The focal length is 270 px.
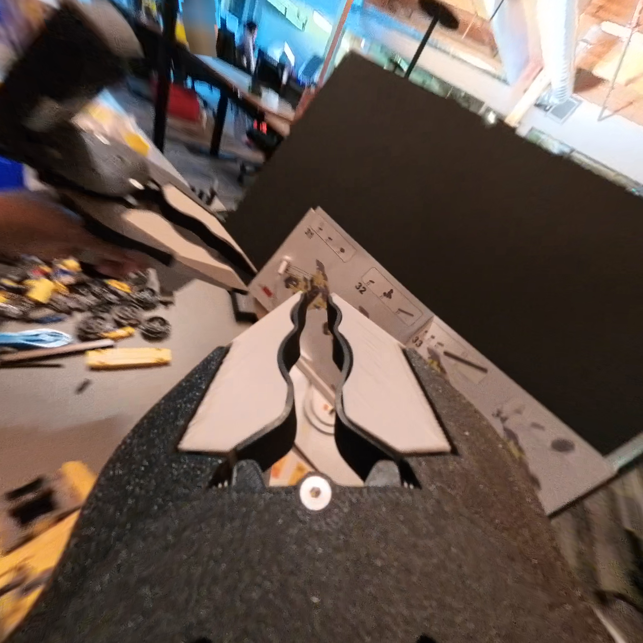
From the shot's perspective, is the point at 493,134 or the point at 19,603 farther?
the point at 493,134

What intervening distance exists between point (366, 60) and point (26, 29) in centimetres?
82.5

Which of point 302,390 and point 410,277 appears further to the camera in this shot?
point 302,390

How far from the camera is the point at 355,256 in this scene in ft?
0.96

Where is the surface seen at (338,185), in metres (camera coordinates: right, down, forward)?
(0.020, -0.155, 0.308)

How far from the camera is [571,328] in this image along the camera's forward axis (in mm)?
216

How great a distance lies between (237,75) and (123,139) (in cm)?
260.6

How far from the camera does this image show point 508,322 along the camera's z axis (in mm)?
233

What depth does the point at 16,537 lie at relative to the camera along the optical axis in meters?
0.18

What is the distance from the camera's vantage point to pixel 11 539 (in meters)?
0.18

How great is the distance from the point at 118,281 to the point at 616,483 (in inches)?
131.02

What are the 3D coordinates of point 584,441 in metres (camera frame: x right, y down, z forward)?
(0.211, 0.096, 0.217)

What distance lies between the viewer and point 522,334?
0.750 feet

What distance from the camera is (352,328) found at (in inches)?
4.16

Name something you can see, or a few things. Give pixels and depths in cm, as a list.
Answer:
- grey table [122, 400]: 32.5 cm
- yellow beam [128, 358]: 35.4 cm
- booklet [389, 302]: 27.4 cm

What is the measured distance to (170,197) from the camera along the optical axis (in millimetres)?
230

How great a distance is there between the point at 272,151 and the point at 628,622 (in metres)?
3.77

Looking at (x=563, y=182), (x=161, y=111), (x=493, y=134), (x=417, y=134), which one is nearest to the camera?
(x=563, y=182)
